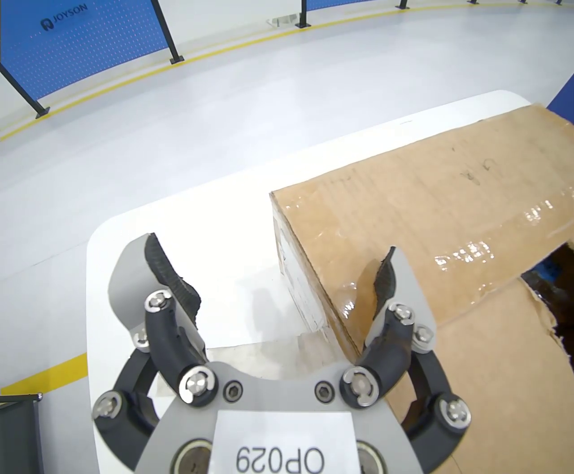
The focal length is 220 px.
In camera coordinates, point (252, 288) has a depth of 11 in.
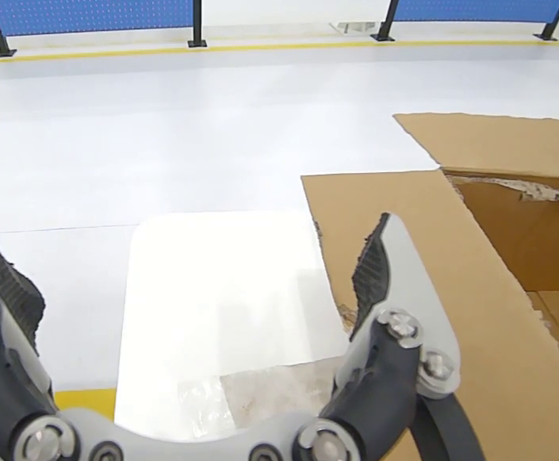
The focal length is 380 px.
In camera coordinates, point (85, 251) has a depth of 47 in.
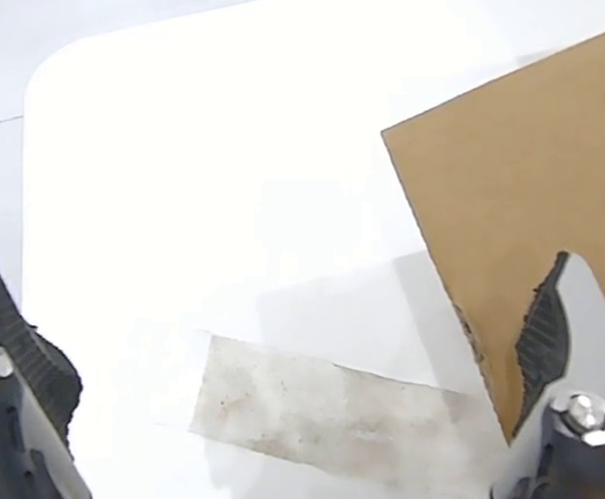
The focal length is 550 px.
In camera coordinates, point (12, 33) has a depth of 51 in.
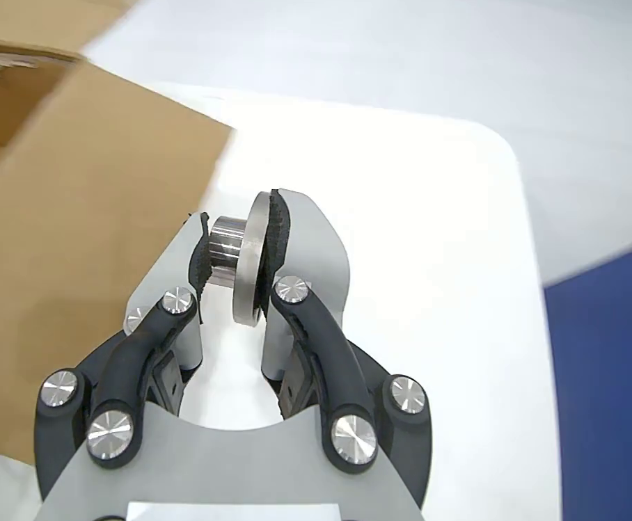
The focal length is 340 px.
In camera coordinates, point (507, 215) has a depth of 15 in.
